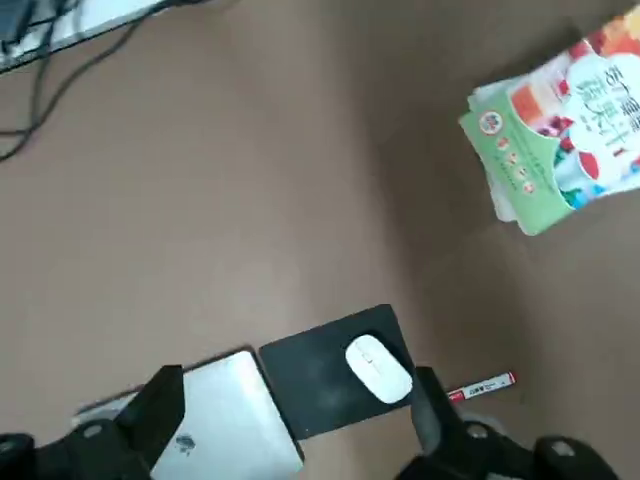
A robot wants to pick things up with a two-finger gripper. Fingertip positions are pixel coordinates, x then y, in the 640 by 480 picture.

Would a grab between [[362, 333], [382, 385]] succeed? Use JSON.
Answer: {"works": false, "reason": "finger_hits_object"}

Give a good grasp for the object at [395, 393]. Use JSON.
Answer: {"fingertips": [[358, 383], [398, 348]]}

